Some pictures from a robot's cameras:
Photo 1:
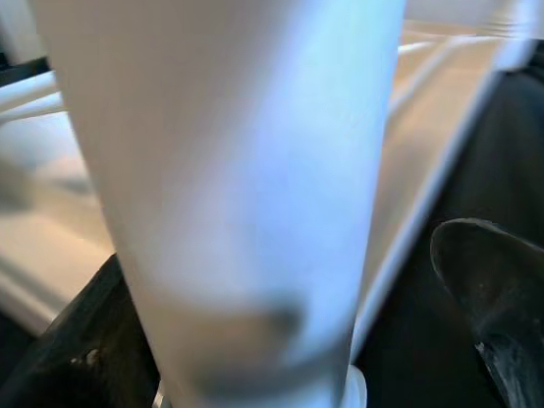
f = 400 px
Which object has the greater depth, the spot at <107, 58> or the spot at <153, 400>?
the spot at <153, 400>
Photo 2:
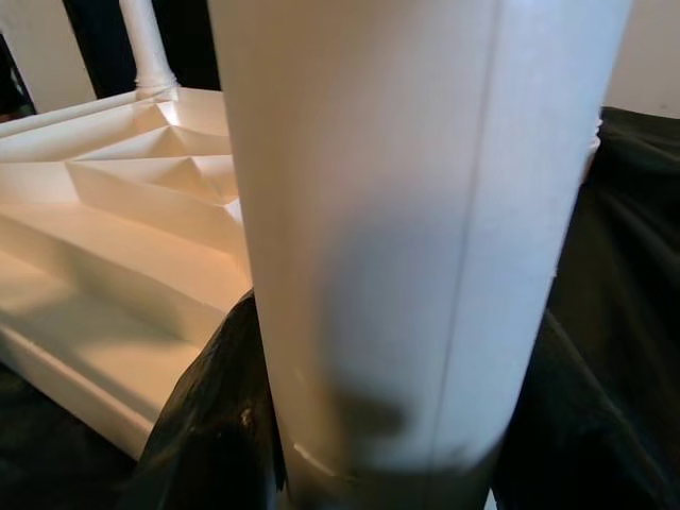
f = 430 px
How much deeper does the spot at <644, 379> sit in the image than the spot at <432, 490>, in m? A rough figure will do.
0.12 m
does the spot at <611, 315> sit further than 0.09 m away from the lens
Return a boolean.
true
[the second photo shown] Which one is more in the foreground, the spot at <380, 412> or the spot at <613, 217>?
the spot at <380, 412>
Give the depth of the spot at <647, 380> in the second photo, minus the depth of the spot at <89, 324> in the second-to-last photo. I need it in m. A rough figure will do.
0.11 m
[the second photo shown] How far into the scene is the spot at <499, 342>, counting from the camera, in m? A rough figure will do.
0.05 m
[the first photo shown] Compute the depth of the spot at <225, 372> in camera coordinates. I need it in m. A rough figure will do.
0.06 m
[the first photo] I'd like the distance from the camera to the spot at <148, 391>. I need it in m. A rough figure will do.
0.07 m
